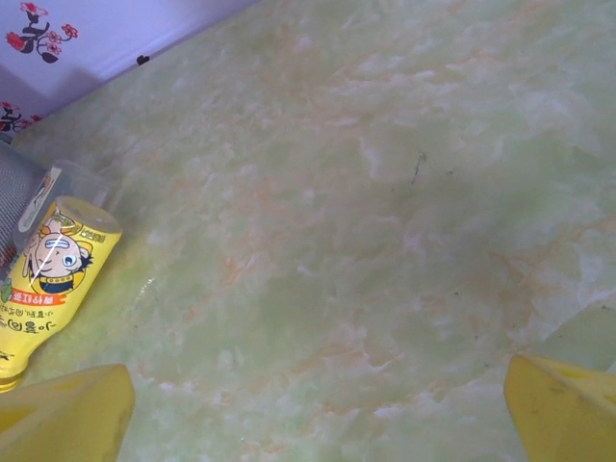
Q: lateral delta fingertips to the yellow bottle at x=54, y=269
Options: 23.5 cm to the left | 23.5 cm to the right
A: 23.5 cm to the left
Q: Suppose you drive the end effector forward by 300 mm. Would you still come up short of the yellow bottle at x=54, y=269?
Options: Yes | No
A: No
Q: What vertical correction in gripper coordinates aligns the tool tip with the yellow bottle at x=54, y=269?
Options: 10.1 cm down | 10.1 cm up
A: 10.1 cm down
